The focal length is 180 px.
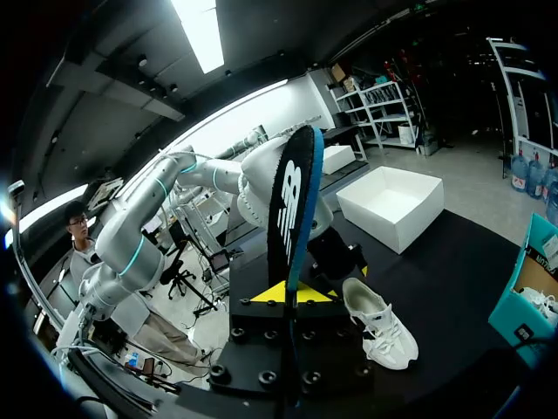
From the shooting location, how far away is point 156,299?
261.7 centimetres

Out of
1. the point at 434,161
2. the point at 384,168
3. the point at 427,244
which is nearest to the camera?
the point at 427,244

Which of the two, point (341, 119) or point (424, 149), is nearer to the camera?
point (424, 149)

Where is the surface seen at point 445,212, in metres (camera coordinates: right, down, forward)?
(0.620, -0.009, 0.547)

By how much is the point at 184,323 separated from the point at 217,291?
2.491ft

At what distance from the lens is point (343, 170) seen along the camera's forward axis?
144.3 centimetres

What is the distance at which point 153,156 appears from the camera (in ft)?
12.171

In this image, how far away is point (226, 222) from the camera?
8.486ft

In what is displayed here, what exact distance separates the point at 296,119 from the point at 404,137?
279.8cm

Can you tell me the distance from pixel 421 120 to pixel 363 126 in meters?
1.750

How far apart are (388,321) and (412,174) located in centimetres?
60.3

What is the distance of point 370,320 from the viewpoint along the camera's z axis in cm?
31.1

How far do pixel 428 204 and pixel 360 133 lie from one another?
4.836 meters

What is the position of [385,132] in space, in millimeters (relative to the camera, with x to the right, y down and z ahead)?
(2282, -2013, 3728)

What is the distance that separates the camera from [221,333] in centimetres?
147.2

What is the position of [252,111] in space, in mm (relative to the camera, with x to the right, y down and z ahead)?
(-1018, -2649, 4086)

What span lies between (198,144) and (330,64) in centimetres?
423.6

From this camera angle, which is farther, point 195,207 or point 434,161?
point 434,161

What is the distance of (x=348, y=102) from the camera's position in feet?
13.776

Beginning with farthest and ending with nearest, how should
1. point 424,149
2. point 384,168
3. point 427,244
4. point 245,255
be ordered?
point 424,149
point 245,255
point 384,168
point 427,244

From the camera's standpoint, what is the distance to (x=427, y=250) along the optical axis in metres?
0.482

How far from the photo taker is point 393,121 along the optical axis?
337.3 centimetres

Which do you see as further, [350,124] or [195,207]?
[350,124]
